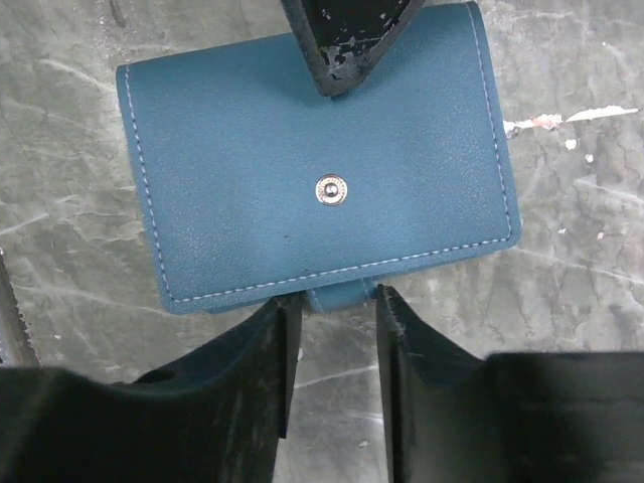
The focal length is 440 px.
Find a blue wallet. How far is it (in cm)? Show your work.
Location: (316, 193)
Opposite edges: (141, 203), (504, 134)
Size in the image = sqrt((504 - 141)^2 + (203 - 134)^2) = 369 px
Physical size: about 10.3 cm
Distance from the camera = focal length * physical size / size in the image = 440 * 10.3 / 369 = 12.3 cm
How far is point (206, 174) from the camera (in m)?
0.12
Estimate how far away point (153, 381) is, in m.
0.07
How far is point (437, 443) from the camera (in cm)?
5.7
